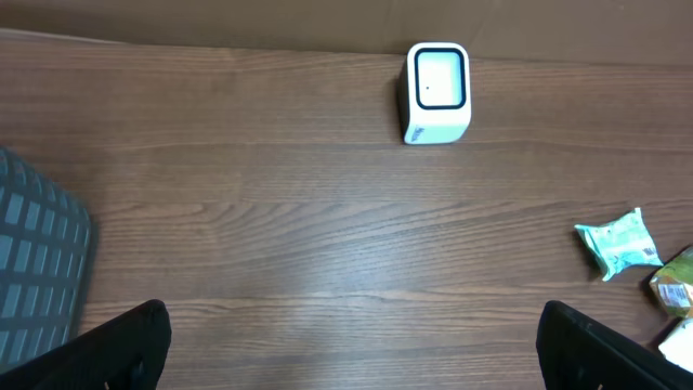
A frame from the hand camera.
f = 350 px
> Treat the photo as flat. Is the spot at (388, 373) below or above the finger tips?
Below.
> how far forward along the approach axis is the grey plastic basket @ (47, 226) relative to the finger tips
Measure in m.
0.209 meters.
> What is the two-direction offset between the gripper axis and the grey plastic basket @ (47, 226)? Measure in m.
0.284 meters to the left, 0.098 meters down.
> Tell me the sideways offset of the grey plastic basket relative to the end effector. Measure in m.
0.284 meters to the left.
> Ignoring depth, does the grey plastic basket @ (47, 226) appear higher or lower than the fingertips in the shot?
Higher.
